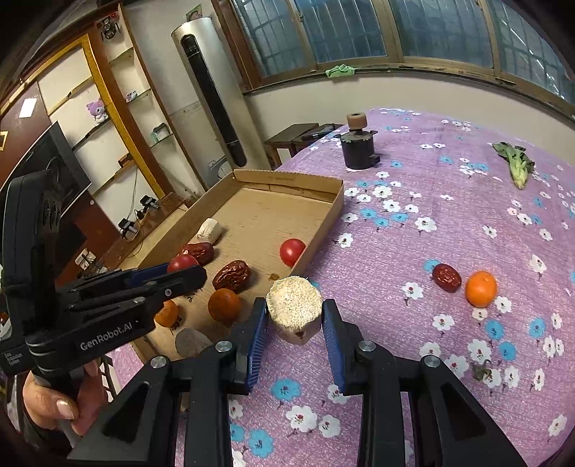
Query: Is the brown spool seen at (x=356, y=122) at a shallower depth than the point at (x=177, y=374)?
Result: no
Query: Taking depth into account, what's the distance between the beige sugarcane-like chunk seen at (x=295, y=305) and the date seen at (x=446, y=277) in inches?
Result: 5.8 inches
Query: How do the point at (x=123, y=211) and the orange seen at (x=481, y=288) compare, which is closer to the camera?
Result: the orange seen at (x=481, y=288)
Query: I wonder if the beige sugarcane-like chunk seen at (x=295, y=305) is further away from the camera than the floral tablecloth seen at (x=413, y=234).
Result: no
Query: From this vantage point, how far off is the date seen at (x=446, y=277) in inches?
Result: 6.4 inches
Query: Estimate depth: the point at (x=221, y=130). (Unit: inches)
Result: 62.5 inches
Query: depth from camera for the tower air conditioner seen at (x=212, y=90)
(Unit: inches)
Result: 51.9 inches
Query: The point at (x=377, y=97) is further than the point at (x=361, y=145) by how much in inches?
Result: 28.6 inches
